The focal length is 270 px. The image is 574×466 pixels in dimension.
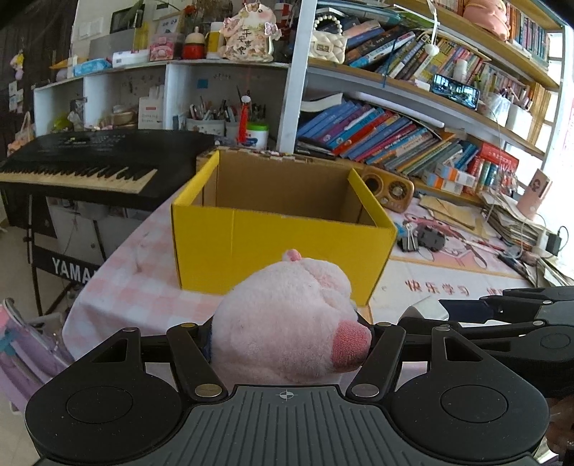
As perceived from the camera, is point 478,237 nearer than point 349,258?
No

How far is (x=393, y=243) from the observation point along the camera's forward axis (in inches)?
11.00

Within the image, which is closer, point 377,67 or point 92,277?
point 92,277

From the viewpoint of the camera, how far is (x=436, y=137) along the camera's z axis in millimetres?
731

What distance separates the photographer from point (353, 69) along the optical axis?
590mm

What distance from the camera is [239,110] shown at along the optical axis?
84.1cm

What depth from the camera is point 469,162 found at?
750 mm

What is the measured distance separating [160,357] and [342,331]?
0.227ft

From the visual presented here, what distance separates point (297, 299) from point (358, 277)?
8.52 inches

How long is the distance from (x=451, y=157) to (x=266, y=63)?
666 millimetres

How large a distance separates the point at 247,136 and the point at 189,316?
0.64 metres

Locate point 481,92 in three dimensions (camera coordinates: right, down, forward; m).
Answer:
(0.610, -0.490, 0.574)

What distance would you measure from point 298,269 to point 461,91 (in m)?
0.84

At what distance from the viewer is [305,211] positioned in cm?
48.4

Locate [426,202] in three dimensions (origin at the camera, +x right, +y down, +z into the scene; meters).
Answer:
(0.408, -0.133, 0.708)

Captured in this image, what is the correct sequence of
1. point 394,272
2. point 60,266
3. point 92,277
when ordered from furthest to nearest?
point 60,266
point 394,272
point 92,277

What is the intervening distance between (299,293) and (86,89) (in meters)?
1.13

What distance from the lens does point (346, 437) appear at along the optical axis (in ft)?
0.14

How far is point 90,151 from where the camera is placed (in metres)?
0.60

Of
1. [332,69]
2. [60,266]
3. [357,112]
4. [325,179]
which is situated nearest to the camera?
[325,179]

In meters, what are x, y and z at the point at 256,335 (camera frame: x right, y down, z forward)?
(-0.012, 0.033, 0.096)

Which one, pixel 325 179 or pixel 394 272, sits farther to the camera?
pixel 325 179

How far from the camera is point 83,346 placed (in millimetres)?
290
